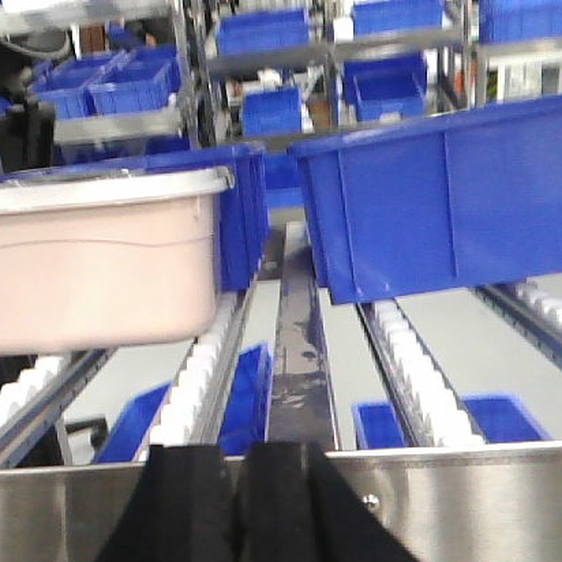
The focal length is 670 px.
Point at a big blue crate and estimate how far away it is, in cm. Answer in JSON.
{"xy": [493, 194], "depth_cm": 64.4}
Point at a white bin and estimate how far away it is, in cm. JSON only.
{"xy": [62, 266], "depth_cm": 56.5}
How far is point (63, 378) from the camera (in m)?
0.581
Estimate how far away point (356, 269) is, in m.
0.680
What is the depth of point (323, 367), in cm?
45.0
